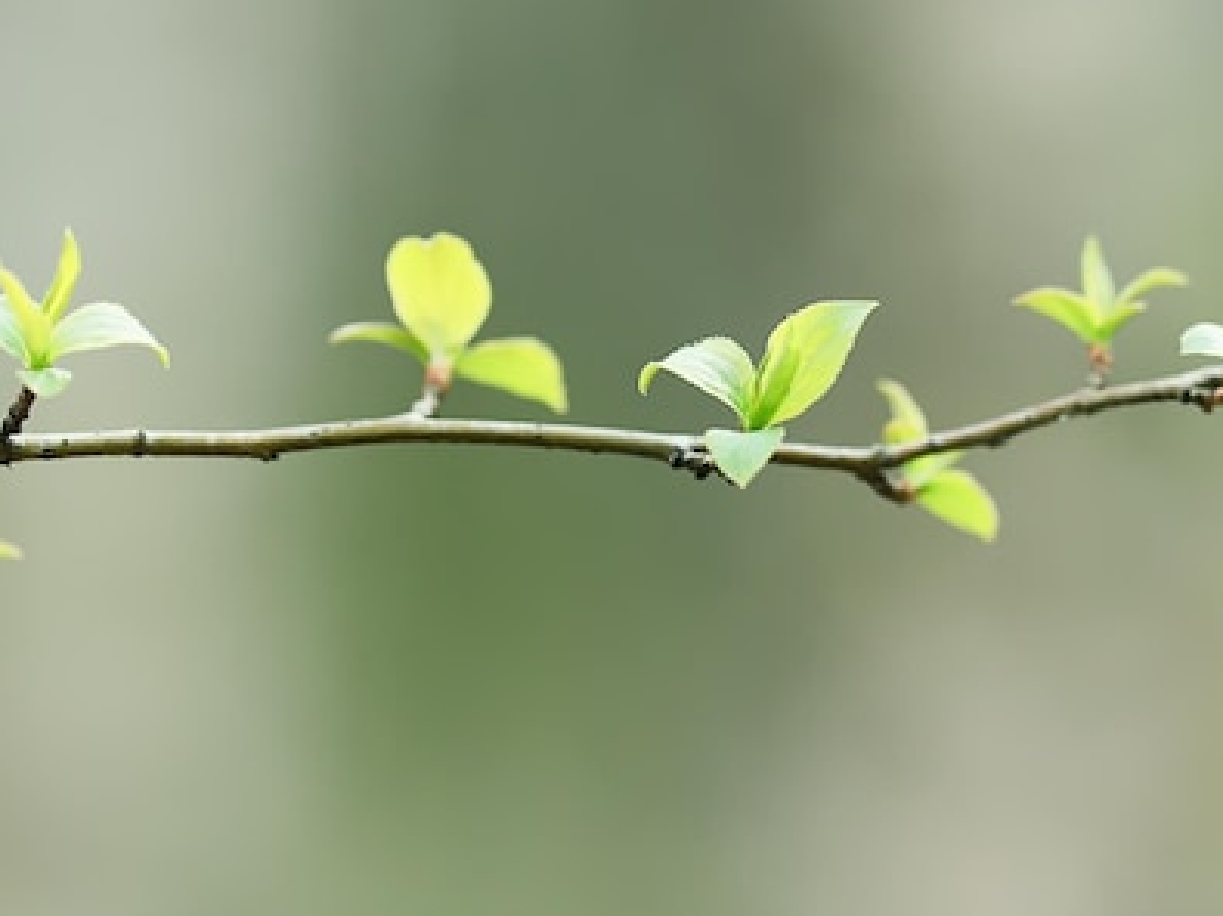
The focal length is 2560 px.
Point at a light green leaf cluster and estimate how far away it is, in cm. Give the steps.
Pixel: (769, 382)
Edges: (707, 434), (874, 304)
Apparent size = sqrt((874 - 707)**2 + (434 - 304)**2) = 212 px
Physical size ~ 2.8 cm
Depth = focal length * physical size / apparent size = 2560 * 2.8 / 212 = 33.8 cm
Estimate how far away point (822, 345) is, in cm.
33.9
